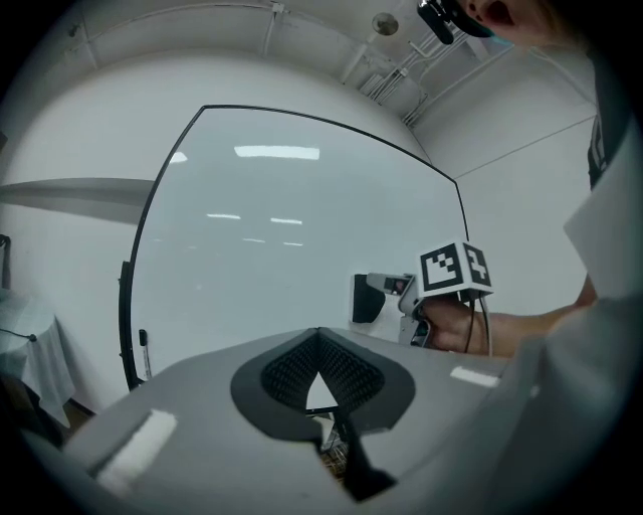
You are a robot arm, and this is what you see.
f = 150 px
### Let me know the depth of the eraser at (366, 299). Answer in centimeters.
31.3 cm

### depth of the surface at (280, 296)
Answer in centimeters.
30.9 cm

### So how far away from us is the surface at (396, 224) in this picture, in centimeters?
42.3 cm

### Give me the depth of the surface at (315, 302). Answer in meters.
0.326 m

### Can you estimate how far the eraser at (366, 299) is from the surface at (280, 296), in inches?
7.2 in

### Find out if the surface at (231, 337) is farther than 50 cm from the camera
no

